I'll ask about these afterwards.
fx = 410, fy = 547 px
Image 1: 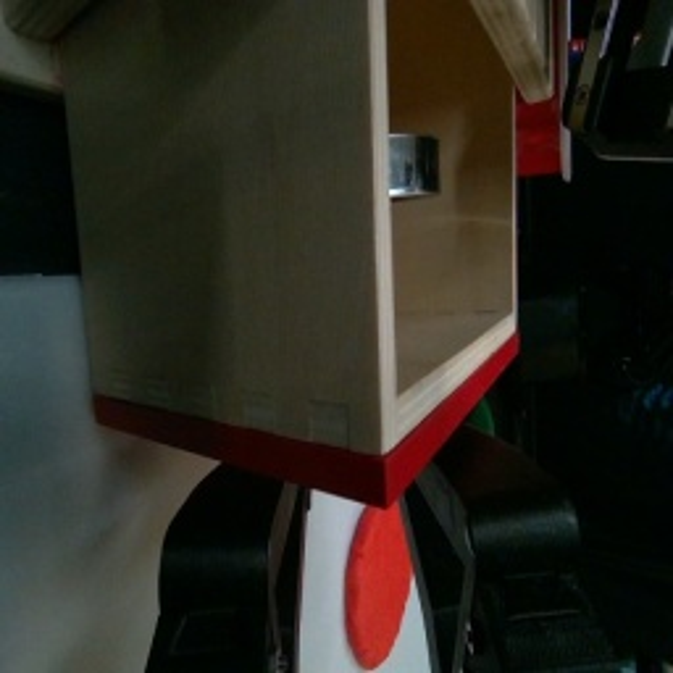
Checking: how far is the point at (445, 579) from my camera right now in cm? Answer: about 10.4 cm
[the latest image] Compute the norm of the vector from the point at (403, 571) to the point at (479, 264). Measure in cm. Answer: about 14.5 cm
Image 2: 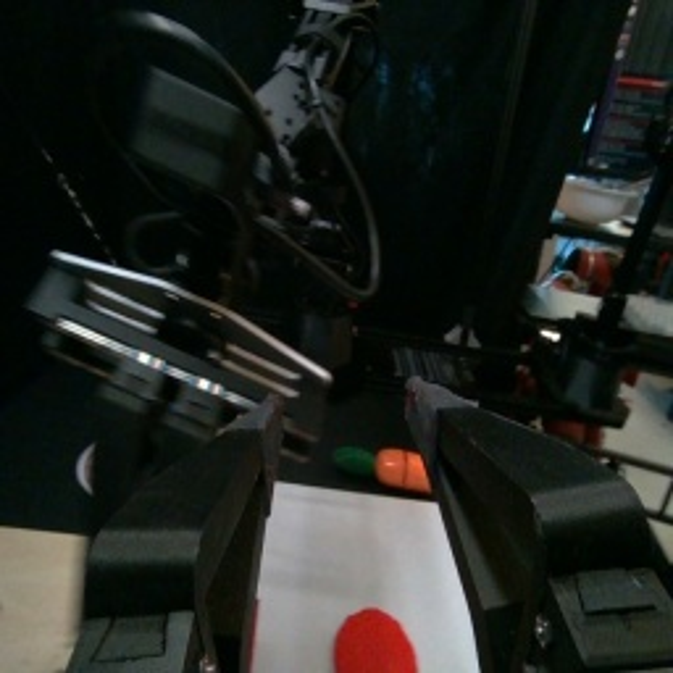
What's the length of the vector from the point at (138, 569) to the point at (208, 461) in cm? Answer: about 2.9 cm
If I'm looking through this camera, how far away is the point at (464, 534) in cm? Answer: about 11.2 cm
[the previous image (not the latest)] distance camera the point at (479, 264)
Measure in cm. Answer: about 12.8 cm
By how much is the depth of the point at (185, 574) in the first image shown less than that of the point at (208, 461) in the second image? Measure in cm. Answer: 2.8 cm
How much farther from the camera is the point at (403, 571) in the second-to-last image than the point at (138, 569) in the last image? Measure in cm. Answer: 15.1 cm
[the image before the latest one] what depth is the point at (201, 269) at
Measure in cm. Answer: about 7.2 cm
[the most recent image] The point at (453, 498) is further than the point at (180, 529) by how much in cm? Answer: about 4.4 cm
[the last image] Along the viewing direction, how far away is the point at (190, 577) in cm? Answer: about 6.9 cm
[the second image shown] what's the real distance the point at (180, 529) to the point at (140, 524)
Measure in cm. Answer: about 0.8 cm
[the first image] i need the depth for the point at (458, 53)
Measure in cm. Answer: about 12.3 cm
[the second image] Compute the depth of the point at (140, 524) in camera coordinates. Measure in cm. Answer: about 7.5 cm
